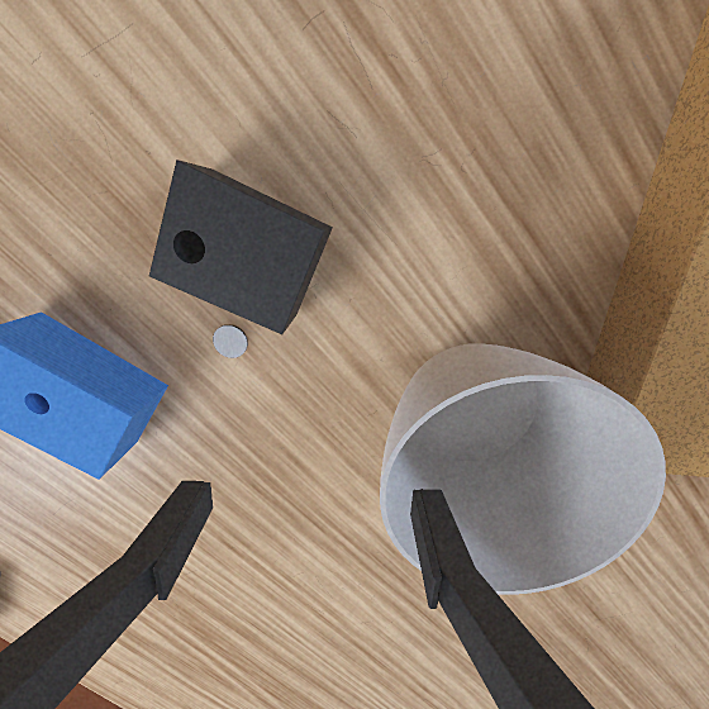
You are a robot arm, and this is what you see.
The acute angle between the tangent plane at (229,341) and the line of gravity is 90°.
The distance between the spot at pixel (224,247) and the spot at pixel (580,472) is 190 millimeters.
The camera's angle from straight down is 22°.
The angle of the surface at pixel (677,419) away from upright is 90°.
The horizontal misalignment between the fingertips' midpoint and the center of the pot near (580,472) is 77 millimeters.
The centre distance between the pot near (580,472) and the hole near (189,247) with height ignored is 158 millimeters.
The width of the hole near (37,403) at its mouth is 12 millimeters.
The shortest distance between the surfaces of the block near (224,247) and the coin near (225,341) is 19 millimeters.
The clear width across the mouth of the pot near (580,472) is 100 millimeters.
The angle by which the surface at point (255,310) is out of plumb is 90°.
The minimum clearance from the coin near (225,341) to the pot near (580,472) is 87 millimeters.
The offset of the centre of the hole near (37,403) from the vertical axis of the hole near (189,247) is 115 millimeters.
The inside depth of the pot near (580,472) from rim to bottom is 70 millimeters.
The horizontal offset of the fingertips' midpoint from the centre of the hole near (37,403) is 144 millimeters.
